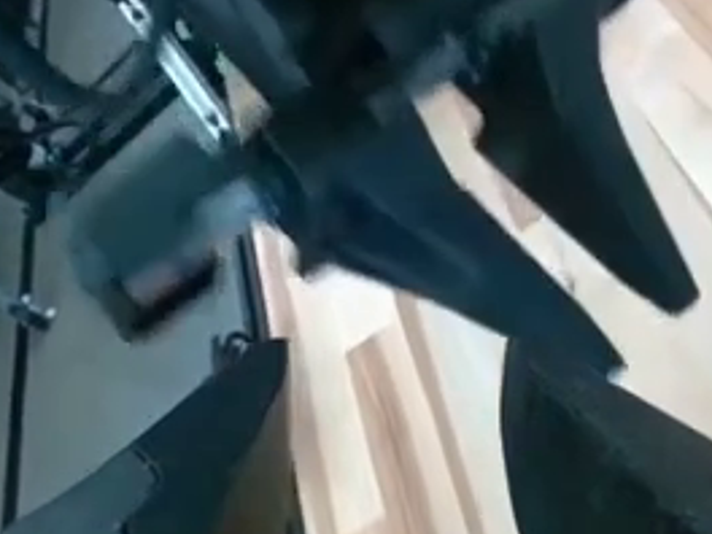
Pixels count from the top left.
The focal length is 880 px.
The spot at pixel column 548, row 489 is at a depth of 9.0 cm.
In camera coordinates, the spot at pixel column 33, row 319 has a depth of 321.5 cm.
The spot at pixel column 284, row 295 and the spot at pixel column 683, row 71 are 29.5 cm apart.
A string stretched from the spot at pixel column 532, row 235 to the spot at pixel column 74, row 478 would measure 235.7 cm.
The spot at pixel column 284, row 295 is at a depth of 61.6 cm.
Checking the spot at pixel column 303, row 338 against the spot at pixel column 532, row 235, the one with less depth is the spot at pixel column 532, row 235.
